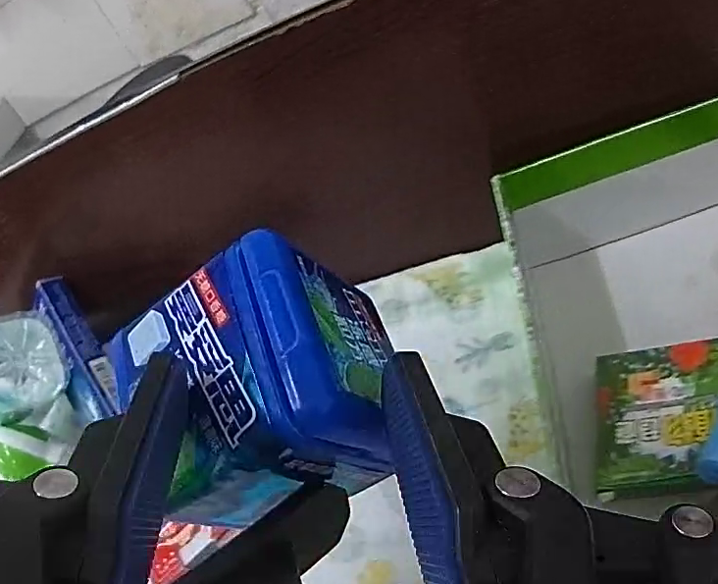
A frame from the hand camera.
[request] Give the depth of the spot at (374, 251) relative to the camera. Measure in cm. Round it.
[reply] 31
[request] In this image, is the spot at (159, 84) over 10 centimetres away from the camera?
[reply] yes
[request] Compute the depth of the spot at (192, 107) in camera coordinates. Measure in cm. Round it.
[reply] 25
[request] checking depth order, the spot at (430, 242) or the spot at (173, 376) nearer the camera?
[reply] spot at (173, 376)
[request] Checking: how far is the spot at (547, 239) from my camera right now? Measure in cm. Round it.
[reply] 29
[request] Depth estimate for the spot at (362, 197), please. Measure in cm. Round it.
[reply] 29
